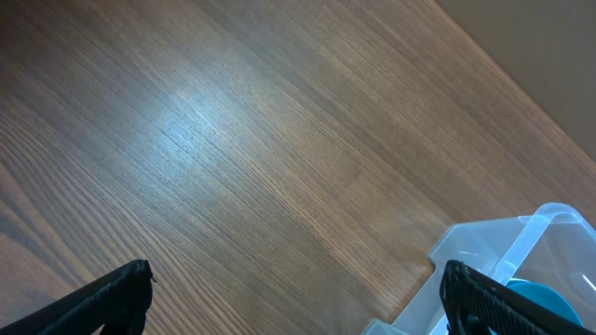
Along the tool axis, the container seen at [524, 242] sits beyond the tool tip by 5 inches.
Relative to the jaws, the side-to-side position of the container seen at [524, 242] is 8 inches to the right.
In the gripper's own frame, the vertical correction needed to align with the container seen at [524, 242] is 4 inches down.
